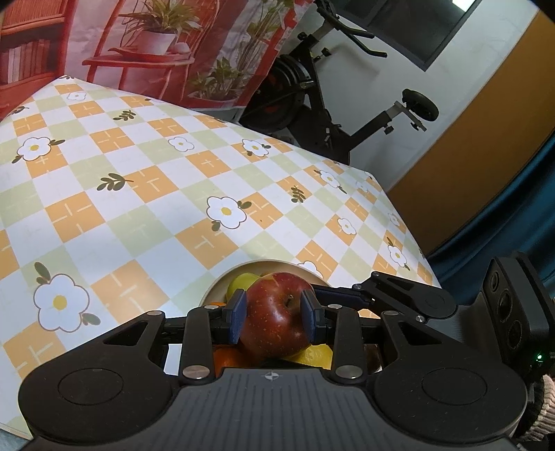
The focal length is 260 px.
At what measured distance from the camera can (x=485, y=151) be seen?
0.67 metres

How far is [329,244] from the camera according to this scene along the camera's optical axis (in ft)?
1.32

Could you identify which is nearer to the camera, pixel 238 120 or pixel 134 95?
pixel 134 95

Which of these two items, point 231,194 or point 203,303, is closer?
point 203,303

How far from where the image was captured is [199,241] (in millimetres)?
287

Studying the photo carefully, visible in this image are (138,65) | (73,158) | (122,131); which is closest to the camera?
(73,158)

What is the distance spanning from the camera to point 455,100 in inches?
40.95

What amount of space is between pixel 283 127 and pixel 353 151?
0.47 metres

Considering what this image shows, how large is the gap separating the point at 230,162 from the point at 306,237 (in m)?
0.18

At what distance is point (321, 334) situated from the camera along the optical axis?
0.343 feet

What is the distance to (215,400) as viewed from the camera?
4.9cm

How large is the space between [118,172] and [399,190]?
0.96m

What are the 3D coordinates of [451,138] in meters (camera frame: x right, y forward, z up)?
(0.655, 0.737, 0.351)

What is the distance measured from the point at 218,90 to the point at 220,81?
0.05m

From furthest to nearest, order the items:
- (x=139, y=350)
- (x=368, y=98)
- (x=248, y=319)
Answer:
(x=368, y=98) > (x=248, y=319) > (x=139, y=350)

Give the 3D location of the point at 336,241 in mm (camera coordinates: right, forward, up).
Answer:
(105, 419, -11)

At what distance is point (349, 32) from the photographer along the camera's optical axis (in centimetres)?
84.1

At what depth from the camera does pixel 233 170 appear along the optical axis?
40.5cm

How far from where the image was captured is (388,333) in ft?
0.26

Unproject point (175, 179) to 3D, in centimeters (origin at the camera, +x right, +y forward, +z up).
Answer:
(-13.0, 32.8, 7.4)

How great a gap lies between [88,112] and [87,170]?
6.21 inches

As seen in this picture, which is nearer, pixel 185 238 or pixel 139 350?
pixel 139 350

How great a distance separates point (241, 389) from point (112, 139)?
0.39 meters
